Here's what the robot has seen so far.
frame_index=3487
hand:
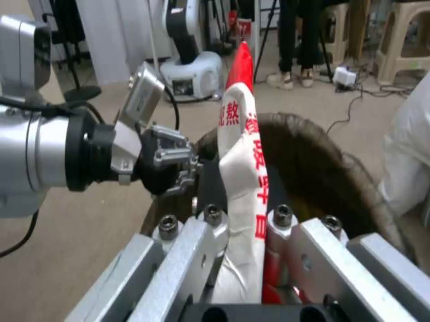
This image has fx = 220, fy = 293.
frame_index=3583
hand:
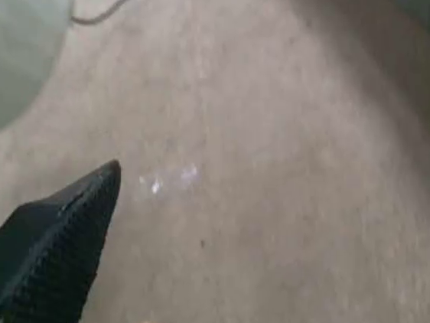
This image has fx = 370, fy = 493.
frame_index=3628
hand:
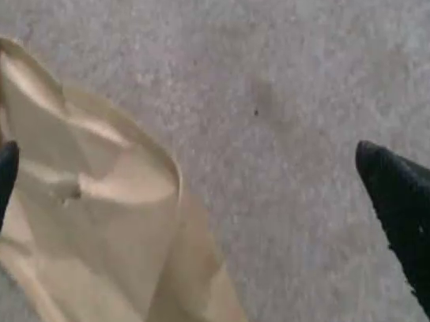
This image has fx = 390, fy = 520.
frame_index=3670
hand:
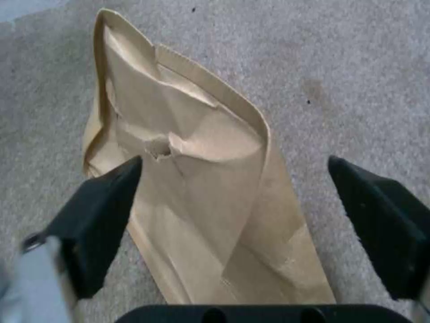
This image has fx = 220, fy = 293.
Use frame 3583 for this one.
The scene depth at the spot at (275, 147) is 1.8 ft.
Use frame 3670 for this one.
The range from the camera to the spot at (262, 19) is 0.8 ft.
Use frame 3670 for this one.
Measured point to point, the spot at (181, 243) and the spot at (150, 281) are 0.1 ft apart.
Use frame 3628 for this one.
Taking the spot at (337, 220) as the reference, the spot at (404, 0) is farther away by 0.2 ft.
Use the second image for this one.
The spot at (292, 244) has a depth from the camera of 1.5 ft.
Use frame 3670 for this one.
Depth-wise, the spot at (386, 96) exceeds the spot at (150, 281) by 0.1 ft.
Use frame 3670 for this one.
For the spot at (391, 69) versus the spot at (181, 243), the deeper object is the spot at (391, 69).
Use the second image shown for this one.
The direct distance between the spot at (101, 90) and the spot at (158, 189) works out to 0.9 ft.
